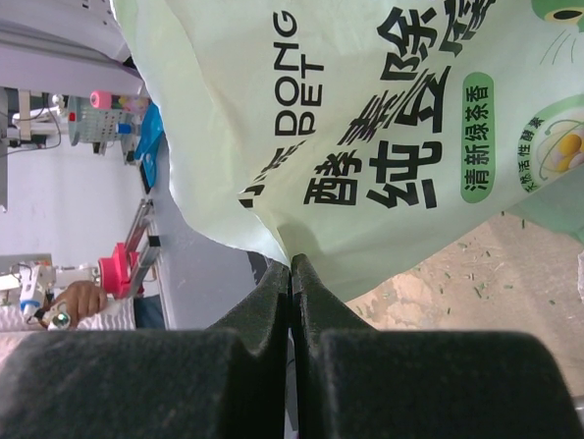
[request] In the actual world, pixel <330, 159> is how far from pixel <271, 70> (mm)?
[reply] 39 millimetres.
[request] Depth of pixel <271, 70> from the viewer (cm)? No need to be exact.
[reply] 12 centimetres.
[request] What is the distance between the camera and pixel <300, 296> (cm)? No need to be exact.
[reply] 10 centimetres.
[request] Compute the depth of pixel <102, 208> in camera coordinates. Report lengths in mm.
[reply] 2791 millimetres.
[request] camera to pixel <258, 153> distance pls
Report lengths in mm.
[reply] 127 millimetres.
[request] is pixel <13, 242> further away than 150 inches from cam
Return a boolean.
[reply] False
